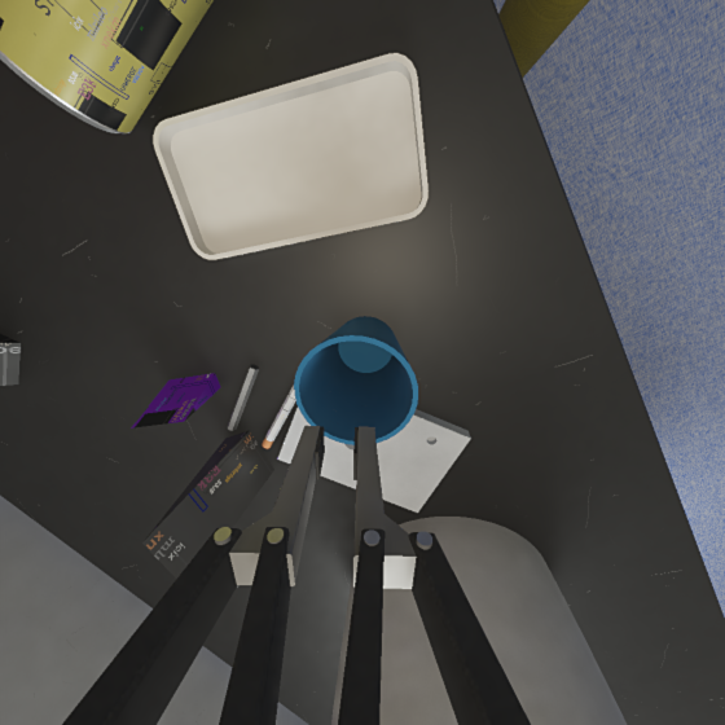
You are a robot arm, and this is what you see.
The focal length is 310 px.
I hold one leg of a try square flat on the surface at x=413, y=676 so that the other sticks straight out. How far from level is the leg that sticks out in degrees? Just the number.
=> 0
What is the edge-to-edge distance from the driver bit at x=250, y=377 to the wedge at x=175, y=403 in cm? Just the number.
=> 1.8
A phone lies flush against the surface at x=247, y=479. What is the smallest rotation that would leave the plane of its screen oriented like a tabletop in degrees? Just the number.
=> 76
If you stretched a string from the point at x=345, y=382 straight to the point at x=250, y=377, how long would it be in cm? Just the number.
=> 8.7
